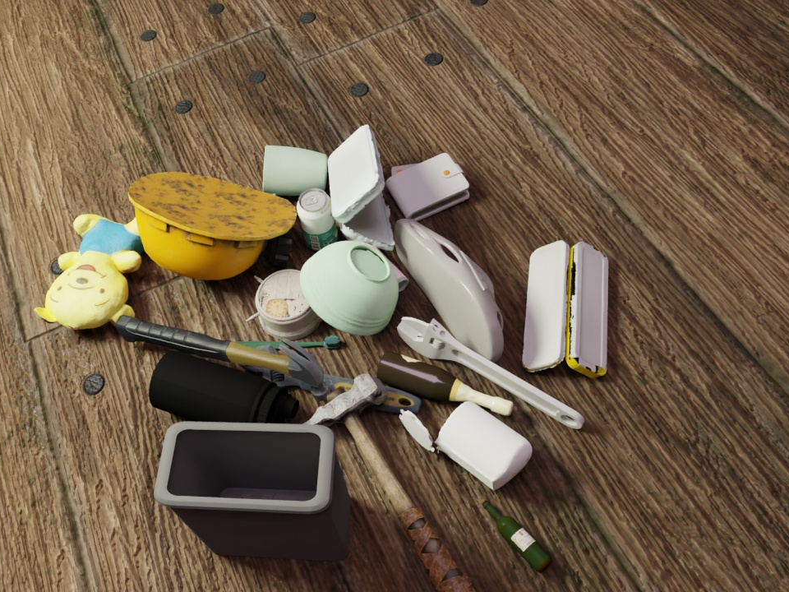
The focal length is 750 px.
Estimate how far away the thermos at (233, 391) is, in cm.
104.4
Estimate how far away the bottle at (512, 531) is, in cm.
91.9
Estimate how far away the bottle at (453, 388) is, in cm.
102.5
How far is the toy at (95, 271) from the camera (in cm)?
120.5
